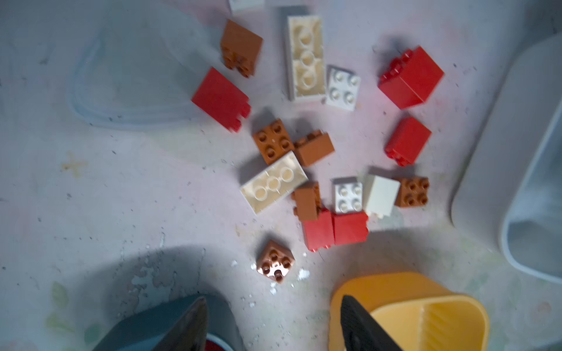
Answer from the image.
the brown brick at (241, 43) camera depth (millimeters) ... 166
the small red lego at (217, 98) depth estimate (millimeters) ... 170
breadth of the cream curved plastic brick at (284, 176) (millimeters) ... 32
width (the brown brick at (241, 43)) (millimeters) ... 32
